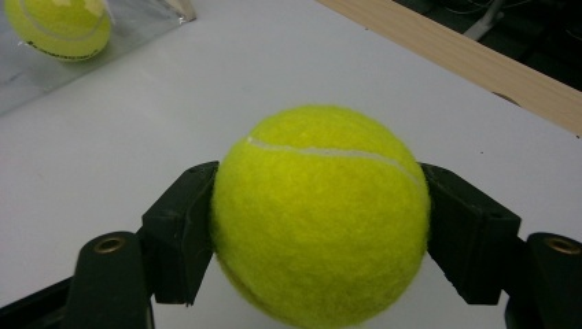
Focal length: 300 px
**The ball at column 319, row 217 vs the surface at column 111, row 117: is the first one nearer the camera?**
Yes.

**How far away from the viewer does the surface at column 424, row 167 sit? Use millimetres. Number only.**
96

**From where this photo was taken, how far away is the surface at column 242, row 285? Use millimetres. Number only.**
80

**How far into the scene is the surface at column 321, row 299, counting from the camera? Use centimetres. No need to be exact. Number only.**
7

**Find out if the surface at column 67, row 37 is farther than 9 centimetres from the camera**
Yes.

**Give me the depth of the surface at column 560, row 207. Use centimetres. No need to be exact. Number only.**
21

